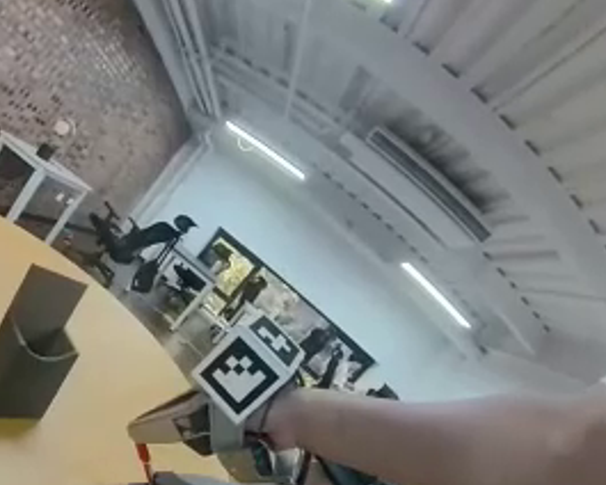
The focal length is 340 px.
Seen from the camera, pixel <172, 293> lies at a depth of 4.4 m.
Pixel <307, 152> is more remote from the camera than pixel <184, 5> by 2.0 m.
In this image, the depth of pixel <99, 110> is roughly 3.0 m.
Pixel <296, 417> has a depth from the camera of 0.3 m.
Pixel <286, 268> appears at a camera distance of 4.8 m.
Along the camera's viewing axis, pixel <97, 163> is 3.5 m out.
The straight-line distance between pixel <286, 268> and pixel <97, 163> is 2.8 m.
